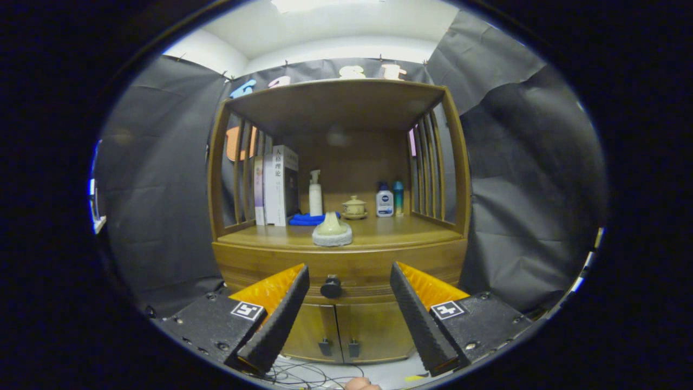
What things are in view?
A wooden cabinet holding books, bottles, a blue cloth, a small lidded pot and a brush-like object, with gripper fingers in front, dark curtains around and cables below.
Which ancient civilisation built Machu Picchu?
The Inca
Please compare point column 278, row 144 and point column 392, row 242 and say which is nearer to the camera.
That's point column 392, row 242.
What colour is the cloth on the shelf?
Blue
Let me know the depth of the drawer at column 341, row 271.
Close to 0.278 meters.
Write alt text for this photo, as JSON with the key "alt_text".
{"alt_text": "Fisheye view of a wooden cabinet with books and bottles on its shelf, with two gripper fingers in front"}
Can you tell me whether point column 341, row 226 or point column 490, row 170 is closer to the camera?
The closer one is point column 341, row 226.
